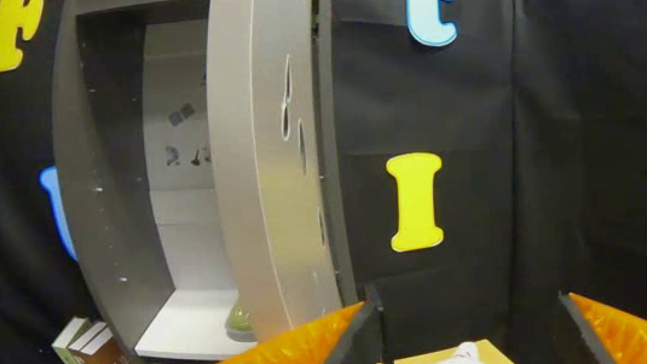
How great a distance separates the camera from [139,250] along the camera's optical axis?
65.8 centimetres

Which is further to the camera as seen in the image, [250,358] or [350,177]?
[350,177]

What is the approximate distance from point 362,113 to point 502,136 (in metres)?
0.486

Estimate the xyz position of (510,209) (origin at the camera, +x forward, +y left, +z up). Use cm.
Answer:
(122.4, -61.9, -11.9)

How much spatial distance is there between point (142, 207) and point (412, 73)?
2.778ft

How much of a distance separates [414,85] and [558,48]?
18.75 inches

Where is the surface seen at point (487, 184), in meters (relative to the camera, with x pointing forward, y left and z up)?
(1.196, -0.523, -0.015)

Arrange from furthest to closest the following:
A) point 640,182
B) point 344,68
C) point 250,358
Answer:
point 344,68, point 640,182, point 250,358

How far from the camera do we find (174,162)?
75.5 centimetres

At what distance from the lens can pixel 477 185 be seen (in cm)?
118.7

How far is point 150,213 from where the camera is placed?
2.438 feet

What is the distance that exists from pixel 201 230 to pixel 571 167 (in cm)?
99.6

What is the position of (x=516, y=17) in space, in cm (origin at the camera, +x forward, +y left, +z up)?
(113.6, -63.7, 65.6)

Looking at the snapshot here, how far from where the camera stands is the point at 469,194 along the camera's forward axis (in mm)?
1187

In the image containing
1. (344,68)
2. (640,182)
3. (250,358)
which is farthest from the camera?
(344,68)

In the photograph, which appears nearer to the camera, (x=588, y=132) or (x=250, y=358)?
(x=250, y=358)

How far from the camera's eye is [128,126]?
66.1cm

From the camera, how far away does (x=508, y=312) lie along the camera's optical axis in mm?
1280

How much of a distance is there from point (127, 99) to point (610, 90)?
1093mm

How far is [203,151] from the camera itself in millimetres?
760

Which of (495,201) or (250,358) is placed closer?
(250,358)

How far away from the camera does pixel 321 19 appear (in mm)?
466

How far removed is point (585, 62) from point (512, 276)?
0.873 metres
